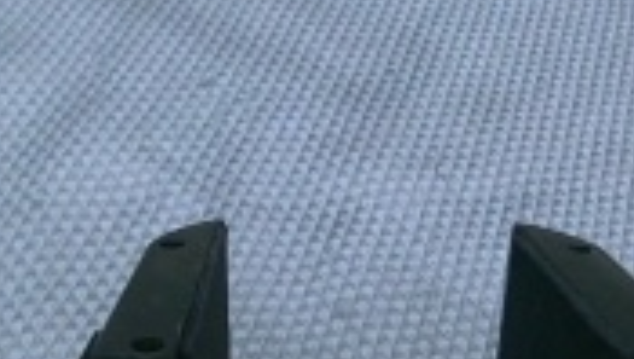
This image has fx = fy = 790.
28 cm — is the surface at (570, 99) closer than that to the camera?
yes
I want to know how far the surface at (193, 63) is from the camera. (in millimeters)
176
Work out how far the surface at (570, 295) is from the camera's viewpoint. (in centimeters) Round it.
8
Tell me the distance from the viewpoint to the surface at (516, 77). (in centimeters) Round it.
18
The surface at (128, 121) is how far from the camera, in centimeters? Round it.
16
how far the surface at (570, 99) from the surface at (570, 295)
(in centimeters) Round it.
11
